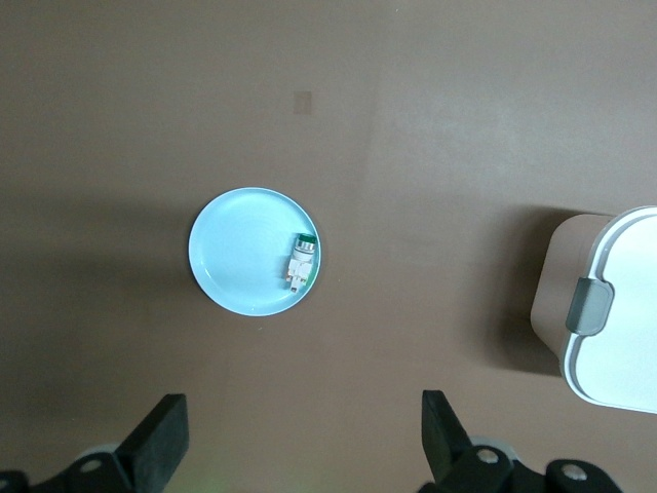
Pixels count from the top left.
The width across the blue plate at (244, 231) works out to 186 mm.
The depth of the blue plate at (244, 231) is 568 mm.
